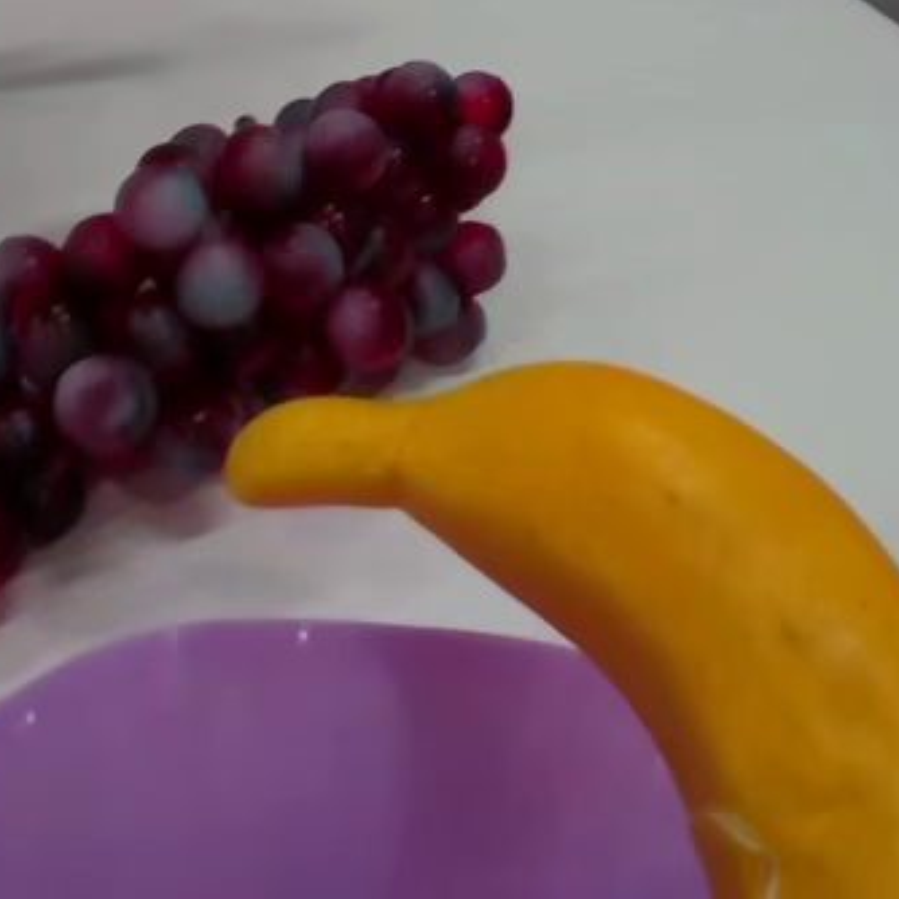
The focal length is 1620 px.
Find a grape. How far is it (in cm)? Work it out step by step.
Location: (106, 399)
Opposite edges: (55, 406), (157, 406)
Span in the image = 157 - 55 = 102 px
Actual span ≈ 1.9 cm
Depth = focal length × actual span / span in the image = 1620 × 1.9 / 102 = 30.2 cm
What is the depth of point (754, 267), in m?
0.48
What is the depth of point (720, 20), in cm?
60.7
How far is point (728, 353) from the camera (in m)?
0.44
